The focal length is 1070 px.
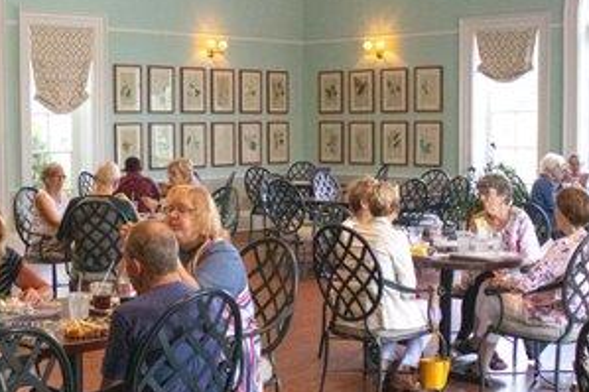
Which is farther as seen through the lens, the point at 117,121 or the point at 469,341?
the point at 117,121

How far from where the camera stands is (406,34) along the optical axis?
13.4 metres

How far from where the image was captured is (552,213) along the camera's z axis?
30.1 feet

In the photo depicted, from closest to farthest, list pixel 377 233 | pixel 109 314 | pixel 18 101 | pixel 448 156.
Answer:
pixel 109 314, pixel 377 233, pixel 18 101, pixel 448 156

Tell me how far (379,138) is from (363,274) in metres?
8.16

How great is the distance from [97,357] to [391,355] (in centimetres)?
190

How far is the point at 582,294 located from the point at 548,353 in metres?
1.43

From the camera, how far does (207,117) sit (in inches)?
520

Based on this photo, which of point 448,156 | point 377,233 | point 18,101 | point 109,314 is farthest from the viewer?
point 448,156

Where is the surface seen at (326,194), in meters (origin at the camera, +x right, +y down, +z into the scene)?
(0.35, -0.02, 12.04)

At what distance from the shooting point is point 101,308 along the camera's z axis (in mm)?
4245

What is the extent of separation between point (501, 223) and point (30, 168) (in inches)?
244

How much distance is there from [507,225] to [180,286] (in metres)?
3.25

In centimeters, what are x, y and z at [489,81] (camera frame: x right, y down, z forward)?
(232, -136, 1292)

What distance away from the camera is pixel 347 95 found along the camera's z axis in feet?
46.0

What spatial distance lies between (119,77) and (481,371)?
23.6ft

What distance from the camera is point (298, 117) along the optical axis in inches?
574

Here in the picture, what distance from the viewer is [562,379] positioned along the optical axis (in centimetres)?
630

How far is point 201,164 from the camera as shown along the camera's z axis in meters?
13.1

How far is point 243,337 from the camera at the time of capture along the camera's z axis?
3757mm

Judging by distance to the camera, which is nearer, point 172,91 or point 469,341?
point 469,341

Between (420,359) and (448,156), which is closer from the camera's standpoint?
(420,359)

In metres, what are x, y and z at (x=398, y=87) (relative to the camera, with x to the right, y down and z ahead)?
(1.30, -1.36, 13.49)
